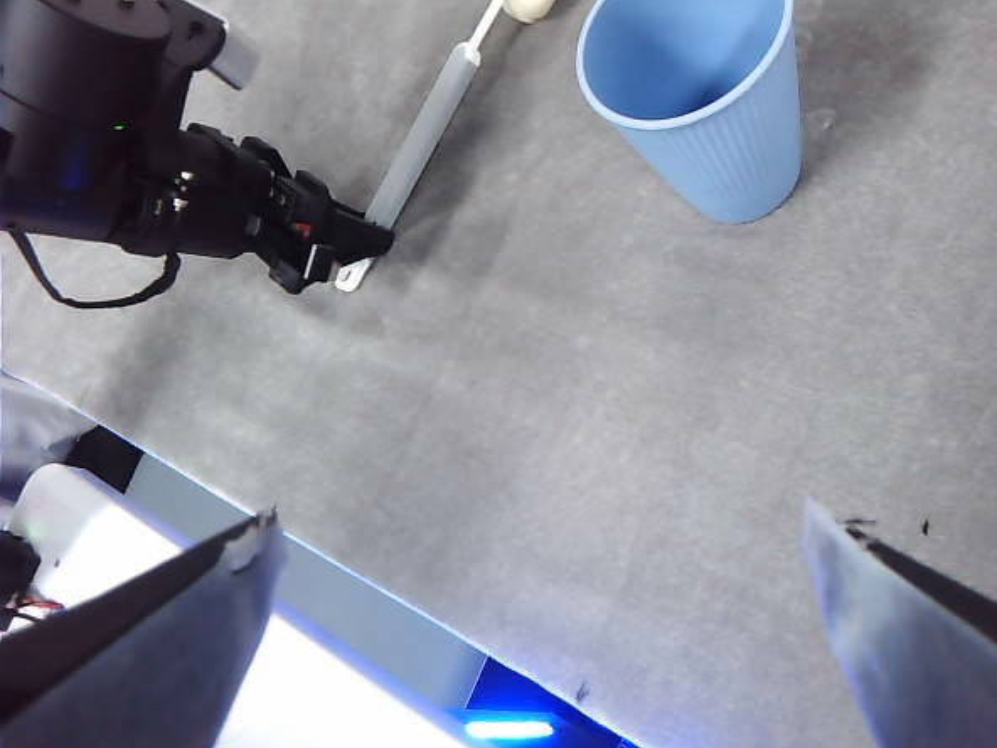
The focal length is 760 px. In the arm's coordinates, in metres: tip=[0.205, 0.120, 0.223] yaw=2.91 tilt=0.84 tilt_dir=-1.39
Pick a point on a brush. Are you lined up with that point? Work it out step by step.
Brush: pixel (421, 144)
Going straight down, the gripper lands at: (760, 626)
Error right in the picture ≈ -0.172 m
Error up in the picture ≈ 0.281 m
Picture right, in the arm's axes = (cos(yaw), sin(yaw)) = (cos(2.91), sin(2.91)) = (-0.973, 0.230)
Picture up, in the arm's axes = (-sin(yaw), cos(yaw)) = (-0.230, -0.973)
Move = error right · picture right + error up · picture up = -0.172 · (-0.973, 0.230) + 0.281 · (-0.230, -0.973) = (0.103, -0.313) m
Target = tip + move = (0.205, 0.120) + (0.103, -0.313) = (0.308, -0.193) m
Length of the move = √(0.103² + (-0.313)²) = 0.330 m
Lined up (within 0.02 m)? 0.330 ≥ 0.02, so no
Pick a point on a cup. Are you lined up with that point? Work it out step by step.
Cup: pixel (699, 93)
Going straight down, the gripper lands at: (760, 626)
Error right in the picture ≈ 0.001 m
Error up in the picture ≈ 0.239 m
Picture right, in the arm's axes = (cos(yaw), sin(yaw)) = (cos(2.91), sin(2.91)) = (-0.973, 0.230)
Picture up, in the arm's axes = (-sin(yaw), cos(yaw)) = (-0.230, -0.973)
Move = error right · picture right + error up · picture up = 0.001 · (-0.973, 0.230) + 0.239 · (-0.230, -0.973) = (-0.056, -0.232) m
Target = tip + move = (0.205, 0.120) + (-0.056, -0.232) = (0.149, -0.112) m
Length of the move = √((-0.056)² + (-0.232)²) = 0.239 m
Lined up (within 0.02 m)? 0.239 ≥ 0.02, so no
